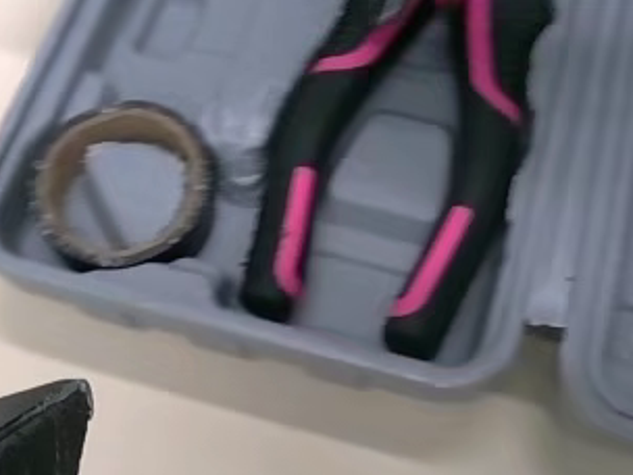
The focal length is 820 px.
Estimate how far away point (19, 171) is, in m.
0.180
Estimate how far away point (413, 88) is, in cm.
20.1
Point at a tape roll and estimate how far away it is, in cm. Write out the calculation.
Location: (67, 146)
Edge pixels: (32, 199), (215, 172)
Span in the image = sqrt((215 - 32)^2 + (199 - 172)^2) = 185 px
Physical span ≈ 4.0 cm
Depth = focal length * physical span / span in the image = 820 * 4.0 / 185 = 17.7 cm
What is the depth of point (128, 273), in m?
0.168
